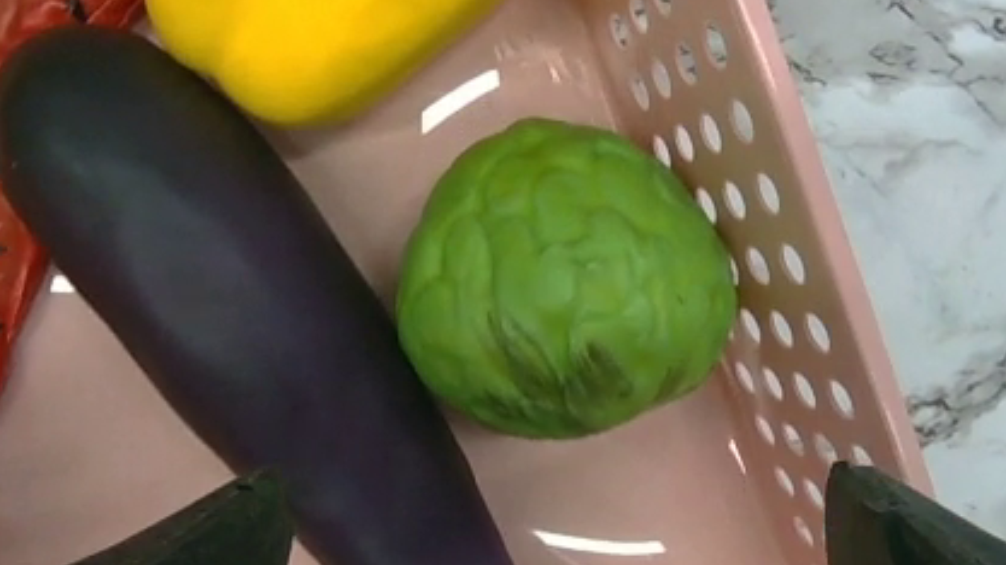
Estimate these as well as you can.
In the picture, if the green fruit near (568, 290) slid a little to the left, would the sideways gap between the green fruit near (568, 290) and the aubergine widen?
No.

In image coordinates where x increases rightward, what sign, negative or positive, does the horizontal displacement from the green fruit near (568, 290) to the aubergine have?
Negative.

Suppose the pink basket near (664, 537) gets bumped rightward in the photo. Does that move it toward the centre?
No.

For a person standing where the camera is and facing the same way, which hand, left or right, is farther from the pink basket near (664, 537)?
Left.

